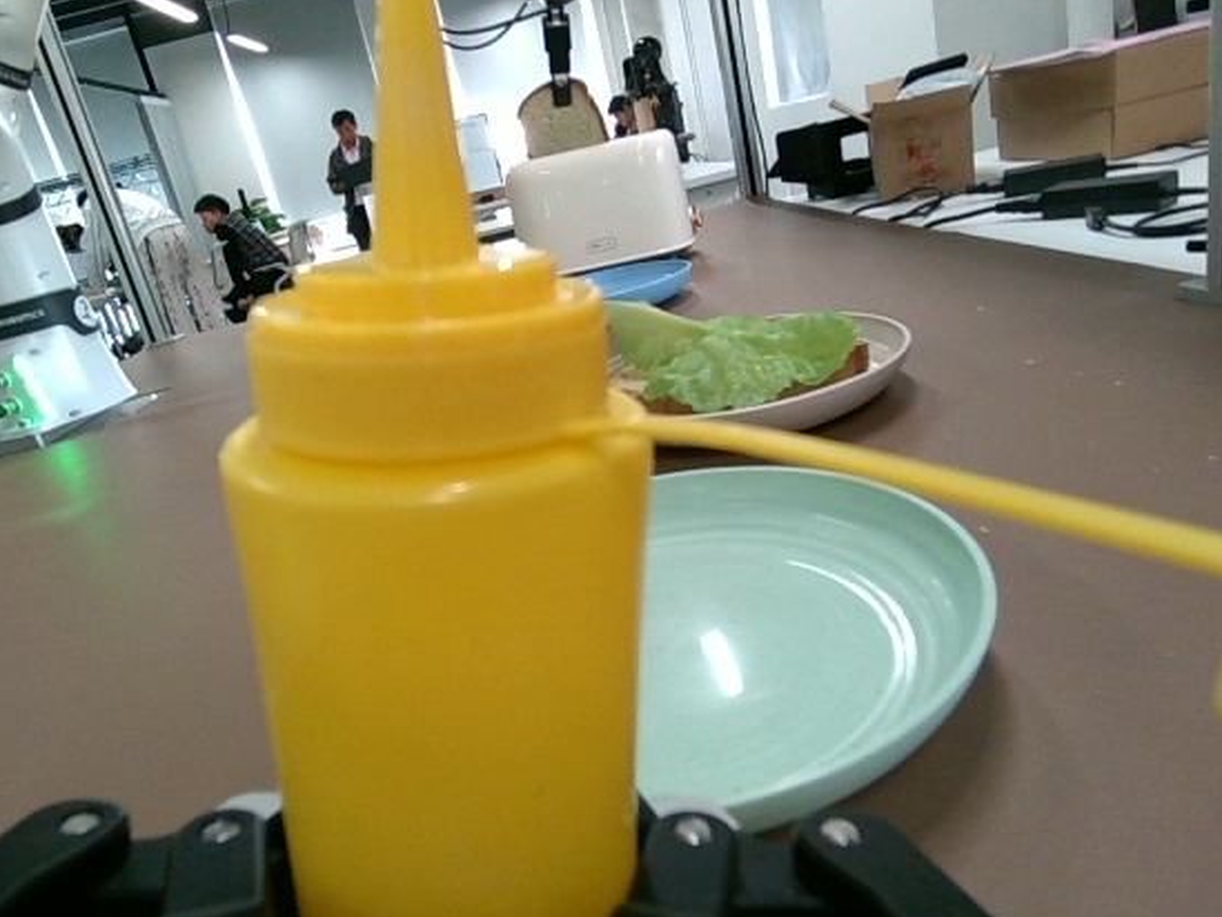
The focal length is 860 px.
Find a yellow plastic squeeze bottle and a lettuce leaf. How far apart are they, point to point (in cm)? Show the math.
Yellow plastic squeeze bottle: at (444, 546), depth ~ 8.0 cm
Lettuce leaf: at (731, 361), depth ~ 46.5 cm
Difference in the image plane ~ 11.8 cm
Depth difference = 46.5 - 8.0 = 38.5 cm
Straight-line distance = sqrt(difference in the image plane**2 + depth difference**2) = sqrt(11.8**2 + 38.5**2) = 40.3 cm
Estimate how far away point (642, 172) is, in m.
1.092
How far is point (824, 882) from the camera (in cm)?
10.0
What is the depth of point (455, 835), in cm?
9.0
